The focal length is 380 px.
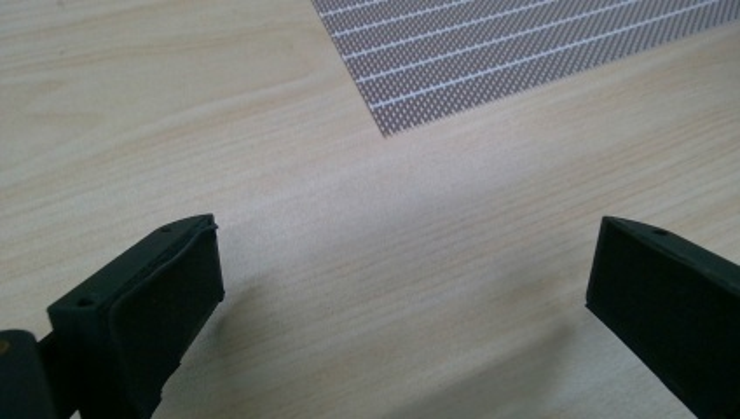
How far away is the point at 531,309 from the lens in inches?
4.02

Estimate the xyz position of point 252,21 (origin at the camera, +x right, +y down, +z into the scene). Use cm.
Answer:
(-4.7, -7.4, 14.9)

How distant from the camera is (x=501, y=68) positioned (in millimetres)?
140

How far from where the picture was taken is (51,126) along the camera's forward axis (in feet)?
0.414

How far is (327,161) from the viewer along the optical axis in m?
0.122

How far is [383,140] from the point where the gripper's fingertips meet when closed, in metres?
0.033

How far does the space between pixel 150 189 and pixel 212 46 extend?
62 mm

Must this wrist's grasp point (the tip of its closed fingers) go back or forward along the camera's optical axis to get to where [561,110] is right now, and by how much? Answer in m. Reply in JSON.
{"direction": "forward", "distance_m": 0.018}

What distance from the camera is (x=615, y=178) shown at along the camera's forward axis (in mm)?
120

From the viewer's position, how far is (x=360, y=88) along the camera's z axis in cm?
13.5

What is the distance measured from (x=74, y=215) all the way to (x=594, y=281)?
146 mm

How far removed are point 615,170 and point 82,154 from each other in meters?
0.172

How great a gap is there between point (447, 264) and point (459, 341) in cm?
2.1

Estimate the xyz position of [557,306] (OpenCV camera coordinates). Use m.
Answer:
(0.051, 0.026, 0.103)

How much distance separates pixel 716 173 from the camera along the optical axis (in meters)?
0.121

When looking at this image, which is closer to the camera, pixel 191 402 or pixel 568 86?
pixel 191 402

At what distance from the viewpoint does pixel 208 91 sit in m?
0.134

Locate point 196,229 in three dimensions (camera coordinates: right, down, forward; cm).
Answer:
(-3.7, 0.4, 8.0)

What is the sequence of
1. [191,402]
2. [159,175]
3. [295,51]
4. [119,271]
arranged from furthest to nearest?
1. [295,51]
2. [159,175]
3. [191,402]
4. [119,271]

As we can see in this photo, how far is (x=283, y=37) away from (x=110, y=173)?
0.078 m

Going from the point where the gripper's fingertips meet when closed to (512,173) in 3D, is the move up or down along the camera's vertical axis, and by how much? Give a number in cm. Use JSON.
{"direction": "up", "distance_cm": 1.9}

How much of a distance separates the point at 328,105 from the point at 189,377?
3.62 inches

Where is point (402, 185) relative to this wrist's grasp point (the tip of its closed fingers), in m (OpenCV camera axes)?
(0.000, -0.015, 0.004)

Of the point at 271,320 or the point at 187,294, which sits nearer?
the point at 187,294

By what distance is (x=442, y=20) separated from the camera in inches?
5.93

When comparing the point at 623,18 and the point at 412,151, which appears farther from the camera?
the point at 623,18

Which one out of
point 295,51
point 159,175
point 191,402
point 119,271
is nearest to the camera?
point 119,271
